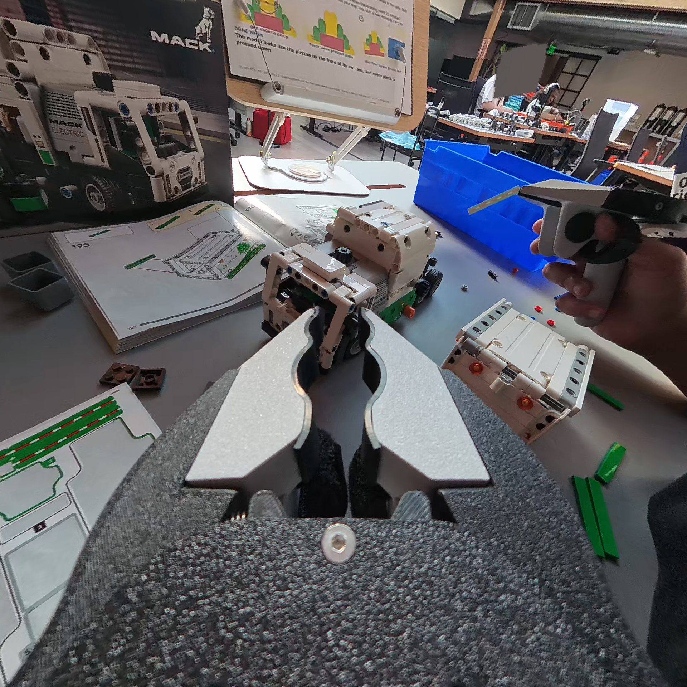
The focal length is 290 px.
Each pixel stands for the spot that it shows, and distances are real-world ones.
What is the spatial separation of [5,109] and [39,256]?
4.56 inches

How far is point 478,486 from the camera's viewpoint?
6.3 centimetres

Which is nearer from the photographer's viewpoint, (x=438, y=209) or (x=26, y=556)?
(x=26, y=556)

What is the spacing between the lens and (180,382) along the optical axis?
7.81 inches

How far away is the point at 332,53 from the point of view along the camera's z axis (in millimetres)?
397

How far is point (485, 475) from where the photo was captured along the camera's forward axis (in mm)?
65

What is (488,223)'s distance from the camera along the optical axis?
18.39 inches

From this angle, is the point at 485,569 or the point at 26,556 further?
the point at 26,556

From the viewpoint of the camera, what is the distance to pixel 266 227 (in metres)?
0.358

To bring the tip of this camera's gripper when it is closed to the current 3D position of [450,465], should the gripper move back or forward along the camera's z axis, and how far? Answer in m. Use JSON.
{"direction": "back", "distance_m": 0.086}

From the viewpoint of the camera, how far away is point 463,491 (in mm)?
62

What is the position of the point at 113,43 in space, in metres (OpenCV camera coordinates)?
(-0.193, -0.251, 0.242)

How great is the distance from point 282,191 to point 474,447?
51.5 centimetres

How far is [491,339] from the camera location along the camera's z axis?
0.634ft

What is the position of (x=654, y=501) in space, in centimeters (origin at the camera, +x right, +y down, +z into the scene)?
(21.7, 11.1, 20.1)

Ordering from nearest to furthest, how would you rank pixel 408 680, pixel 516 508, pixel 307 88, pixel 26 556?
pixel 408 680
pixel 516 508
pixel 26 556
pixel 307 88

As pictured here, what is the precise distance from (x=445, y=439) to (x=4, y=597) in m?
0.184

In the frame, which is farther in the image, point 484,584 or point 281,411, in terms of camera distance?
point 281,411

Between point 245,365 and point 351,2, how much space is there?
560 millimetres

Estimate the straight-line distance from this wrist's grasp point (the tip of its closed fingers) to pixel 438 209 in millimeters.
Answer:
478

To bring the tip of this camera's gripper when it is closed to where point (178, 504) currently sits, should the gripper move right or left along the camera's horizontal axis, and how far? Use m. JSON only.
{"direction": "left", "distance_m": 0.034}

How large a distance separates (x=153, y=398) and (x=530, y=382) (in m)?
0.234

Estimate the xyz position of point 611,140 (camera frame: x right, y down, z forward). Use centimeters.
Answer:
(446.4, -338.0, 479.8)

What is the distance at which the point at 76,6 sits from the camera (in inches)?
8.63

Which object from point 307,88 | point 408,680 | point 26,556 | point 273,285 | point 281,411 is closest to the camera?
point 408,680

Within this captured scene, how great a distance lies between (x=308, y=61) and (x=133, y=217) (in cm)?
30.8

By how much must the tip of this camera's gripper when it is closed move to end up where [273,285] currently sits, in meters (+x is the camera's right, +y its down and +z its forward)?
(-0.051, -0.028, 0.056)
